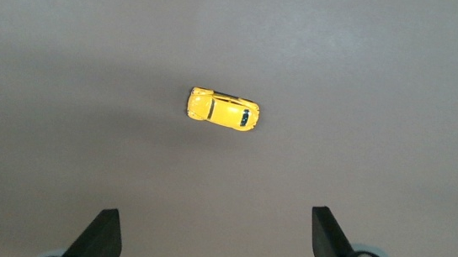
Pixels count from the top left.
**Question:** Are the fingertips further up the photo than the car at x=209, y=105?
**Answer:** no

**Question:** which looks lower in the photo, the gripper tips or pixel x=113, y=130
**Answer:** the gripper tips

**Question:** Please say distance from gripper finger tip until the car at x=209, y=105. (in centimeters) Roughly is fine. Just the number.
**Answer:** 30

